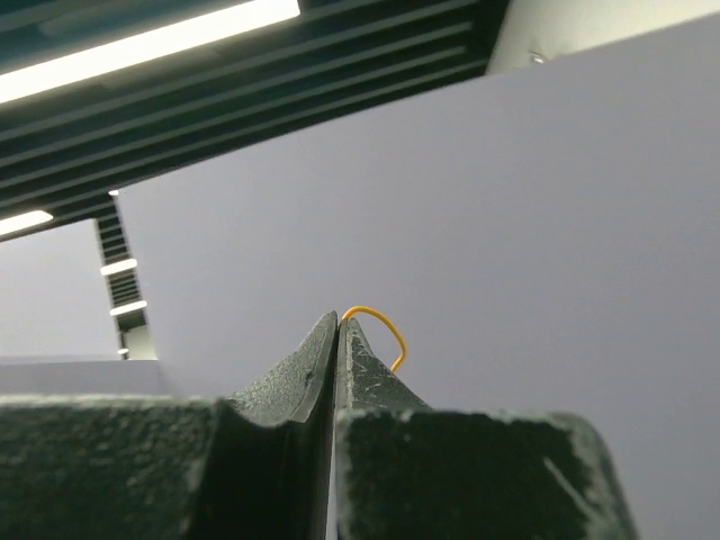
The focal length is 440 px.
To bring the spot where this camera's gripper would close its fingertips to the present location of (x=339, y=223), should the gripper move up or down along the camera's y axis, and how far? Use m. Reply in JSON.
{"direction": "up", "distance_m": 0.104}

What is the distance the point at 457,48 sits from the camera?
302.2cm

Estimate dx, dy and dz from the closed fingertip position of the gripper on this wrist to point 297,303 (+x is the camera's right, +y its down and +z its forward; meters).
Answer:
(-0.097, 0.034, 0.601)

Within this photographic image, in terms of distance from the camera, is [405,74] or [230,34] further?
[405,74]

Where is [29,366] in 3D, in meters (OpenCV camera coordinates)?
(-0.358, 0.102, 0.474)

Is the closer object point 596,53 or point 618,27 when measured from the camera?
point 596,53

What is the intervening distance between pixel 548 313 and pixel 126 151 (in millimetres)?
3046

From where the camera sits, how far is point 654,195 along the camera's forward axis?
74.2 centimetres

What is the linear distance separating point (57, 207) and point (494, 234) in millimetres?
3232

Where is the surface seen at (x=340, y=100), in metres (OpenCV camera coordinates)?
(-0.123, -1.177, 3.002)

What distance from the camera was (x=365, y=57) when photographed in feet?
9.401

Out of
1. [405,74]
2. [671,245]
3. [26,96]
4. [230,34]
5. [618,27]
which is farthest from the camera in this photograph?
[405,74]

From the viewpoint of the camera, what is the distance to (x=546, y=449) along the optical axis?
0.032 m

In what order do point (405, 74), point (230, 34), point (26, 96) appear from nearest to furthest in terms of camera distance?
point (230, 34) < point (26, 96) < point (405, 74)

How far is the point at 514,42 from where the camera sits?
2724 millimetres

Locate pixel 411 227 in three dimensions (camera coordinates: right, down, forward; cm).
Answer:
(9.1, -7.7, 75.8)

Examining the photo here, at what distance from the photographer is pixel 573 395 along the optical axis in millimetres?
694

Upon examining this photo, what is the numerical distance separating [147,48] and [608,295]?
7.938 ft

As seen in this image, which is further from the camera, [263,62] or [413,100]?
[263,62]

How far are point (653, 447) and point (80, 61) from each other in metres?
2.708

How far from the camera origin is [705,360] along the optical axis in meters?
0.689

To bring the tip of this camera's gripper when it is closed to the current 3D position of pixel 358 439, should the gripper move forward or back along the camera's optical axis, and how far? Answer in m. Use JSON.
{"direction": "back", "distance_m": 0.116}

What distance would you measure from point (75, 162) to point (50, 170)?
0.177 meters

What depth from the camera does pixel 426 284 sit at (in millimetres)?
740

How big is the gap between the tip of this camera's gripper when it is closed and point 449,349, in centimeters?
60.1

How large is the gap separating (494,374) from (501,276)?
0.527ft

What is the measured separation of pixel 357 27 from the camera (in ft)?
8.734
